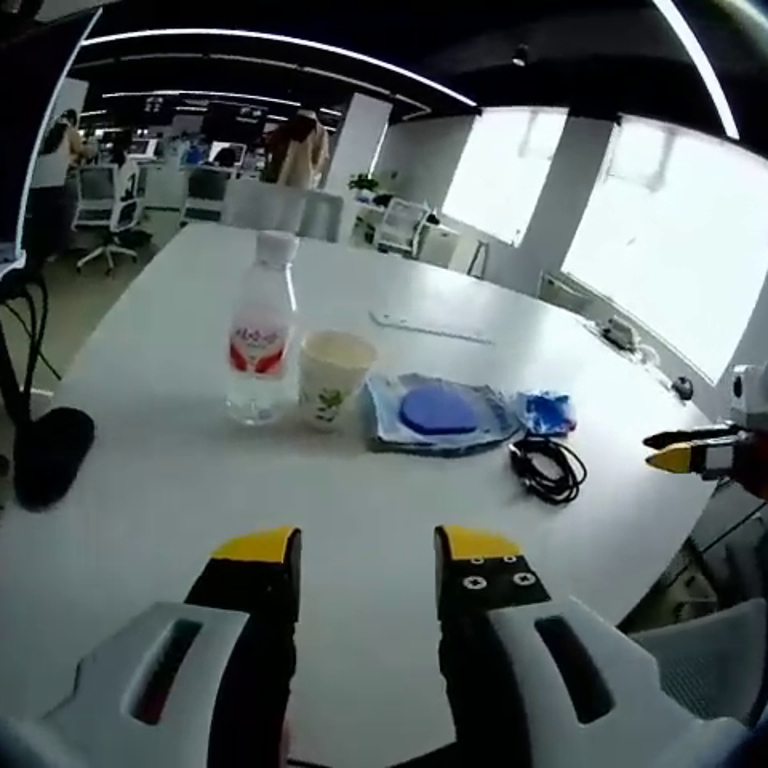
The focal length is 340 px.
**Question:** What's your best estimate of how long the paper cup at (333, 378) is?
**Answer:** 9.4 centimetres.

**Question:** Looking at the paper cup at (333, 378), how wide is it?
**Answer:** 5.7 centimetres.

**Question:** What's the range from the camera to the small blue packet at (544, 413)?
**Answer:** 48.3 centimetres.

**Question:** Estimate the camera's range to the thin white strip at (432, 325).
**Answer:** 67.0 centimetres.

